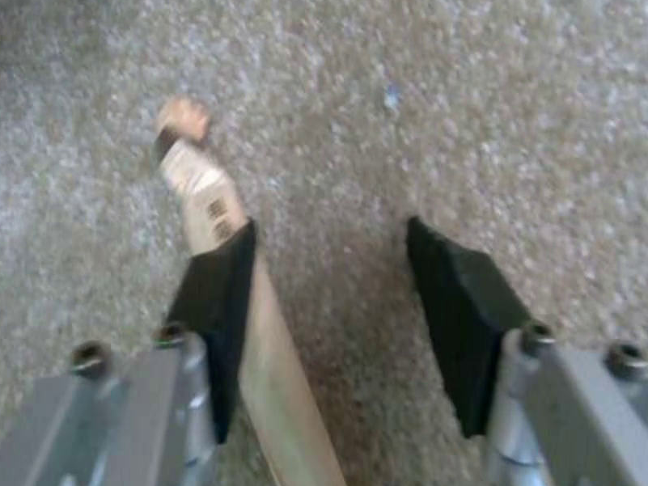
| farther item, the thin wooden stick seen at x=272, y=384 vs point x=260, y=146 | point x=260, y=146 |
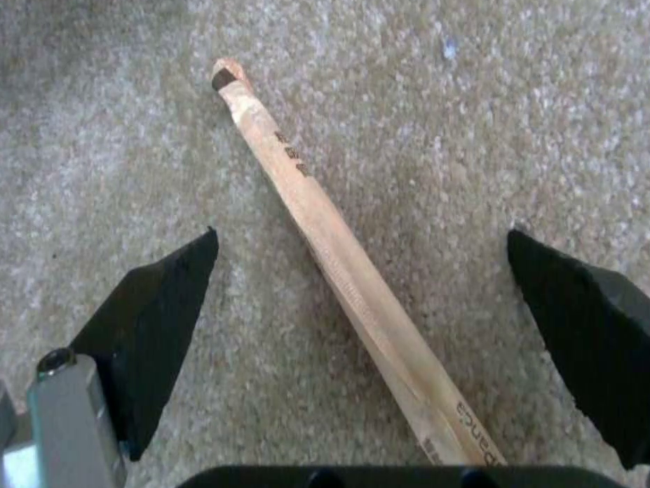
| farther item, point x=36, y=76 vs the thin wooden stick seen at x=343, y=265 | point x=36, y=76 |
